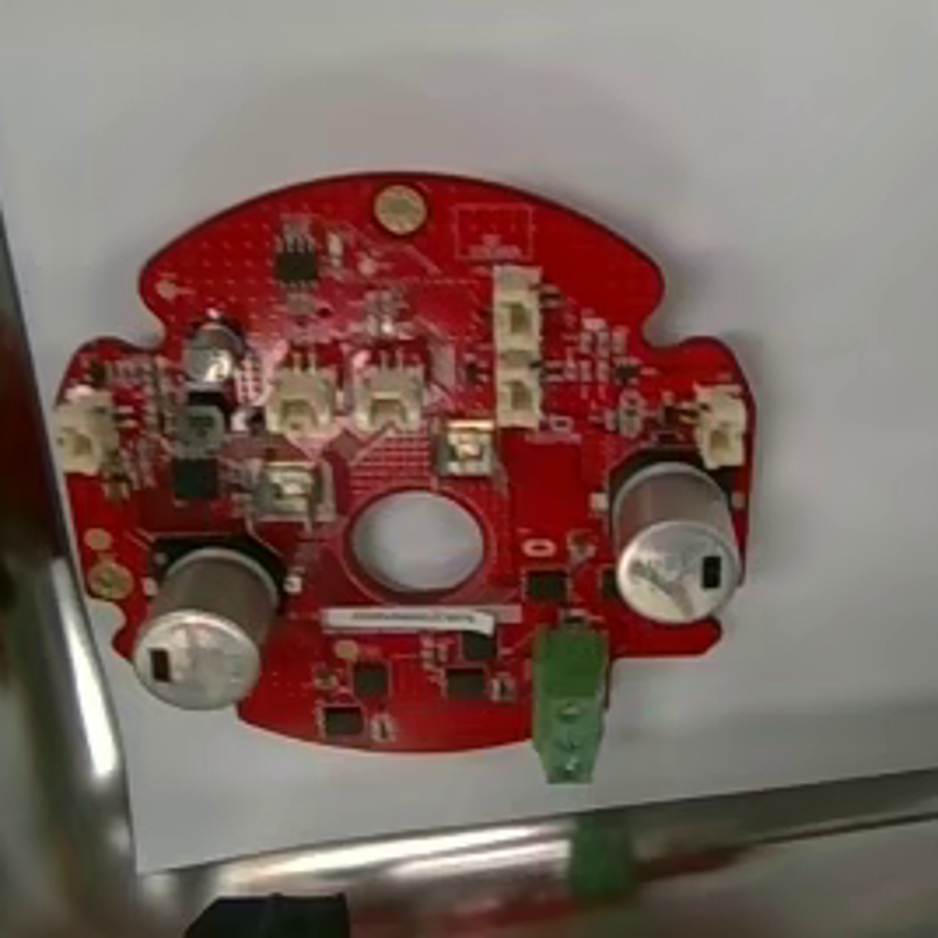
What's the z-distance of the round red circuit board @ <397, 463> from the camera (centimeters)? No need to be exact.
18 centimeters

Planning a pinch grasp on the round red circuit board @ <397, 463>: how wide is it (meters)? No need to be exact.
0.09 meters

